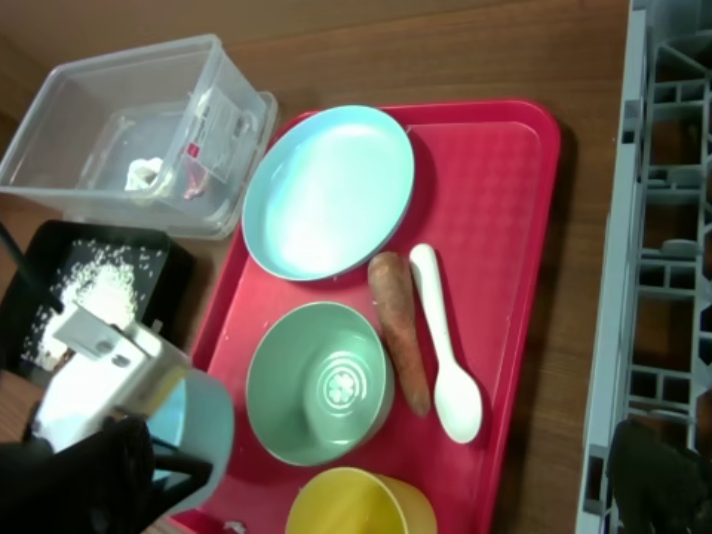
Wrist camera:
[request] As the image shows it, is the red tray located at (485, 143) left or right of the plate located at (331, 183)?
[reply] right
[request] i want the carrot located at (390, 275) where the yellow cup located at (353, 502) is. how far left/right, up/down and forward/back in camera terms? (Unit: cm)
[reply] 2.5 cm left, then 14.5 cm down, then 6.4 cm back
[request] From the red tray located at (485, 143), which vertical direction in the image leads to the carrot? Say up or down.
[reply] down
